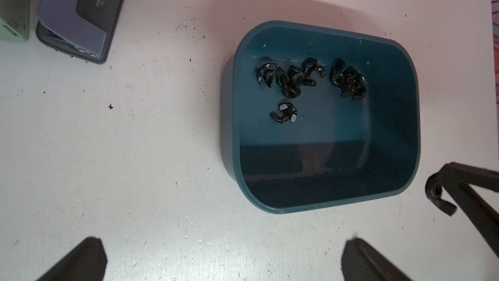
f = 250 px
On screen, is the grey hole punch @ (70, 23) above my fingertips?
Yes.

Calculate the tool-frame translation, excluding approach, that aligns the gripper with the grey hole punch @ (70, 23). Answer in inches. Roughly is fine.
It's 4 in to the left and 2 in up in the gripper's frame.

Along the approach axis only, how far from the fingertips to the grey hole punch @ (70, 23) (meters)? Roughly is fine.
That'd be 0.13 m.

